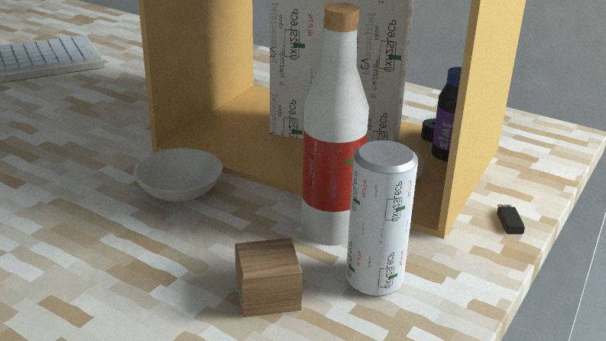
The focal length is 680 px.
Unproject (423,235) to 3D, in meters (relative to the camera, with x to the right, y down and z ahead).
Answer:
(0.123, 0.066, 0.697)

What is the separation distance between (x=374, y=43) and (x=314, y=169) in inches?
8.07

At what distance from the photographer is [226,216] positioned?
718mm

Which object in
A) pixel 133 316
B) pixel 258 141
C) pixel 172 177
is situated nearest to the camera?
pixel 133 316

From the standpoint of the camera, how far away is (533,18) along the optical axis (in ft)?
3.592

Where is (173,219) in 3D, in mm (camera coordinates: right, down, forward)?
(-135, 50, 712)

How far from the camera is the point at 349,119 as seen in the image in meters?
0.611

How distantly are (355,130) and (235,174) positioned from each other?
0.215m

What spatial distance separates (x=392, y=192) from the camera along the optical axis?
1.820ft

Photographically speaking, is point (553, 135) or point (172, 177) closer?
point (172, 177)

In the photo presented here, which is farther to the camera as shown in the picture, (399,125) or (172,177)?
(399,125)

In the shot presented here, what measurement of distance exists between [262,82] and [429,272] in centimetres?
48.3

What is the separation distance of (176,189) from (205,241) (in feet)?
0.328

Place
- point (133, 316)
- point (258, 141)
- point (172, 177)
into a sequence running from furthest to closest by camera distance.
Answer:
1. point (258, 141)
2. point (172, 177)
3. point (133, 316)

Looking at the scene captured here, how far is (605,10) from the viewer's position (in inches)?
40.61

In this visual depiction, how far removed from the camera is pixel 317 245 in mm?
678

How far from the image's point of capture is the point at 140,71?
1.059 m

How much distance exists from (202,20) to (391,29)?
242mm

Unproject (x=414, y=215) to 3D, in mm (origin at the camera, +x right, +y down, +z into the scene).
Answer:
(116, 47, 715)

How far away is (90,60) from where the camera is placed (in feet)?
3.472

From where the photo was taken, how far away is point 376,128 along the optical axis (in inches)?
32.40

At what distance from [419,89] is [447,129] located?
23.7 centimetres

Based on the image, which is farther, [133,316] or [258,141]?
[258,141]
